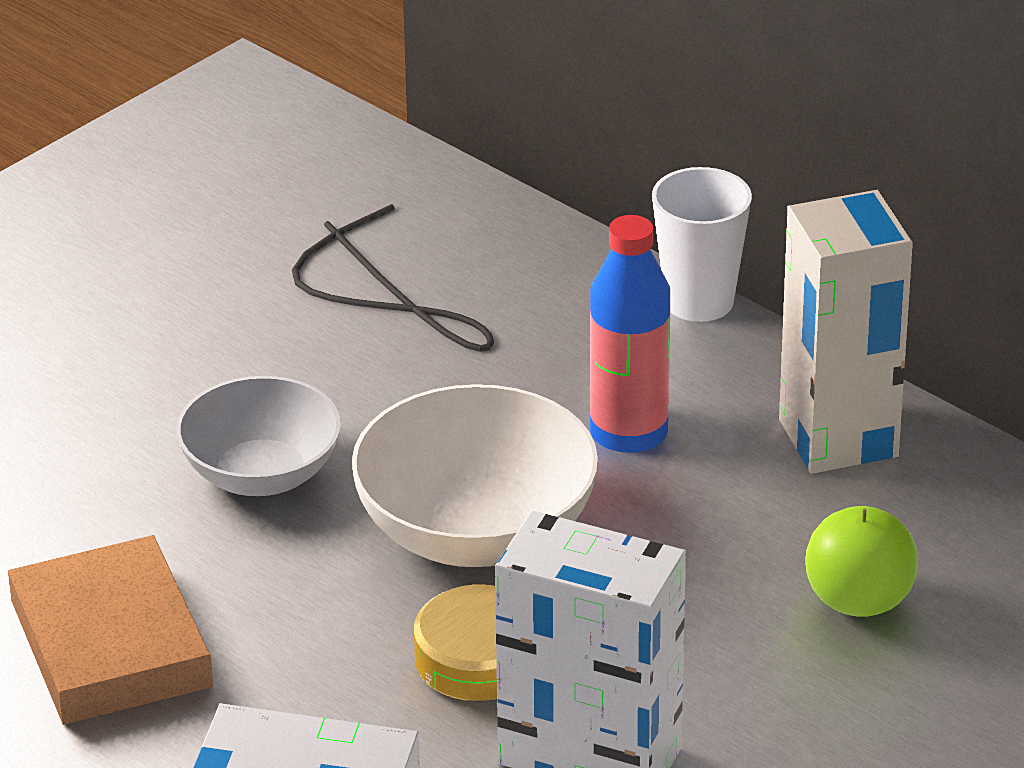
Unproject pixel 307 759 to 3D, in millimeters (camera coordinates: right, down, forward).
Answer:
(-126, 231, 2362)

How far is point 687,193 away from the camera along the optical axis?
284.0cm

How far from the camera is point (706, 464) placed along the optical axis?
2.709 meters

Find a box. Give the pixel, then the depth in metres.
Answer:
[109,629], 2.531 metres

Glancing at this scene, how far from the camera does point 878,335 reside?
8.662 feet

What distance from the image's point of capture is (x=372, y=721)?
250.0 centimetres

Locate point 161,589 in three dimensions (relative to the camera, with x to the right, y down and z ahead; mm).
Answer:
(-234, 137, 2563)

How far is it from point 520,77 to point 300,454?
643 mm

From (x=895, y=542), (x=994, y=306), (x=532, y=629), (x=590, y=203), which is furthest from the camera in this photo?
(x=590, y=203)

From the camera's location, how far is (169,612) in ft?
8.346

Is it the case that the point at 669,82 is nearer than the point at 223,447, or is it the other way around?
the point at 223,447

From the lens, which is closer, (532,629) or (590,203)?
(532,629)

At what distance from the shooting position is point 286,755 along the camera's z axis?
236.5 centimetres

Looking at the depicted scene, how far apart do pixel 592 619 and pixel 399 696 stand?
0.212 m

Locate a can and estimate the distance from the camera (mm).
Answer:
(459,643), 2507 mm

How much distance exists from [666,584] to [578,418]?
1.362ft

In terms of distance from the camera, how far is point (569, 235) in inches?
115.48

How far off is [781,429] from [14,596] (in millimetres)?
562

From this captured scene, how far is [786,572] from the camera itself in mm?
2615
